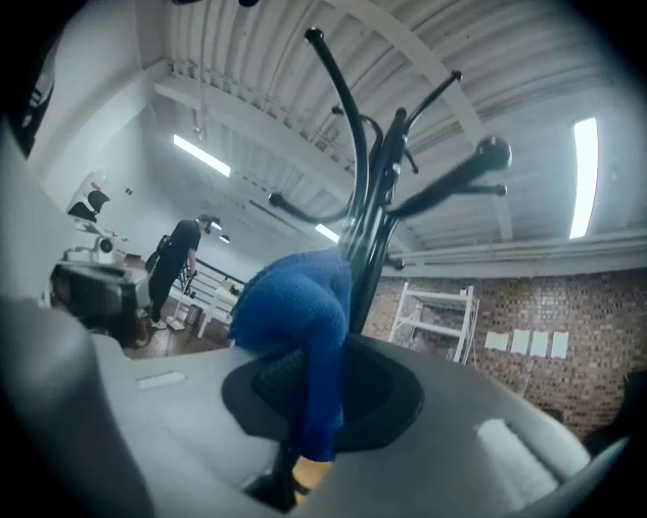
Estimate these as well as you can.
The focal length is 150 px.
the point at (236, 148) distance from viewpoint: 2.27 m.
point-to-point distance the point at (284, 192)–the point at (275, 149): 1.53 m.
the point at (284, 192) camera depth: 3.15 m.
